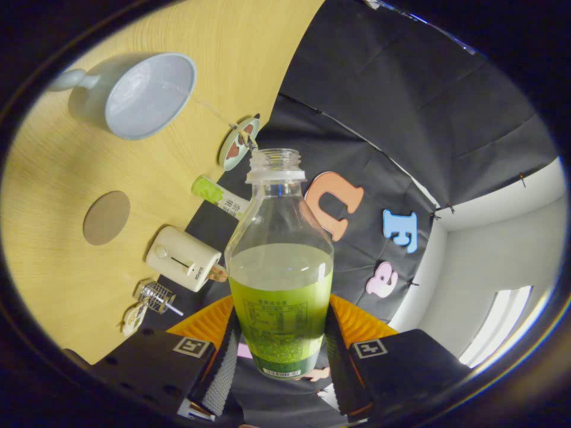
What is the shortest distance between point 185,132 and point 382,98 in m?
0.903

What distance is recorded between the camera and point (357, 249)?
3.123 ft

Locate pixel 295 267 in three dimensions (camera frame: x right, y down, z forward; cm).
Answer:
(0.5, 3.0, 9.0)

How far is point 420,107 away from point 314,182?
30.11 inches

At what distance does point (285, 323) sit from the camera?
0.090 metres

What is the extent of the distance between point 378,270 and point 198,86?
1.223m

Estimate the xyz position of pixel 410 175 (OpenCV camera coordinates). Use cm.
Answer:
(84.8, -30.4, 107.4)

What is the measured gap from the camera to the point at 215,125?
0.489 metres

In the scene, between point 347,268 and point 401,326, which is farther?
point 401,326

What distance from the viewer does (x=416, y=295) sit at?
1441 mm

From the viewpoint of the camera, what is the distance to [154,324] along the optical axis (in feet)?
1.912

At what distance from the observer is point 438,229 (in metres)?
1.632

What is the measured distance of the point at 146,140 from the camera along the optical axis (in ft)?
0.870

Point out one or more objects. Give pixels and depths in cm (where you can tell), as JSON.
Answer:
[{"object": "open bottle", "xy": [280, 261], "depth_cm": 9.1}, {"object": "cup", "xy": [149, 95]}, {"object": "table", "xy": [48, 178]}]

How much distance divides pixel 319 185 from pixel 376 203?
15.19 inches

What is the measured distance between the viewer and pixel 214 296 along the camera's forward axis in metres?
0.717

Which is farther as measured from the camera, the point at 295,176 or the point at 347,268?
the point at 347,268

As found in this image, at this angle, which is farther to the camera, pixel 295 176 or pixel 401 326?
pixel 401 326
